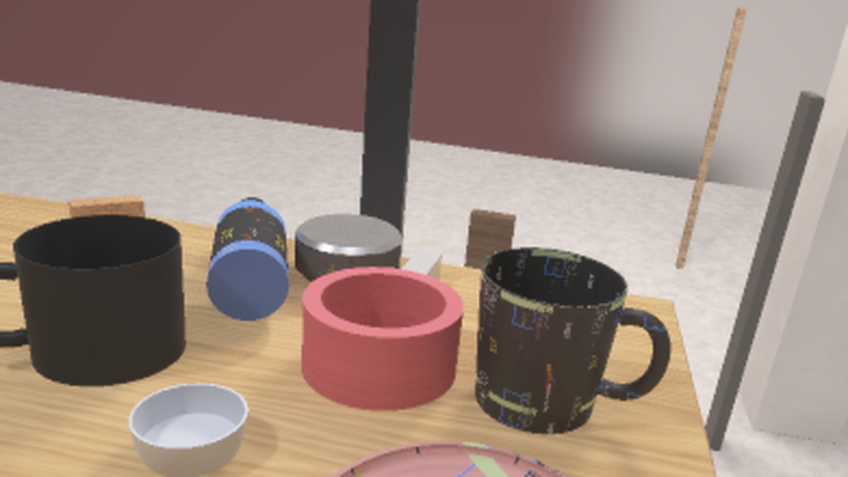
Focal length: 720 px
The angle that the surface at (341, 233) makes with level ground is 0 degrees.
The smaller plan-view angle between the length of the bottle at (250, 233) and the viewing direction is 13 degrees.
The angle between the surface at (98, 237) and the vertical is 0 degrees.
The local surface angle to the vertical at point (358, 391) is 0 degrees.
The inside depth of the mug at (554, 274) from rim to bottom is 7.8 centimeters.
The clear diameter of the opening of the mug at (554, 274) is 8.1 centimeters.
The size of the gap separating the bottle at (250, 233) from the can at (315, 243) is 0.7 centimeters.
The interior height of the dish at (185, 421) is 1.6 centimeters.
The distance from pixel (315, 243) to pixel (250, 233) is 5.9 centimeters.
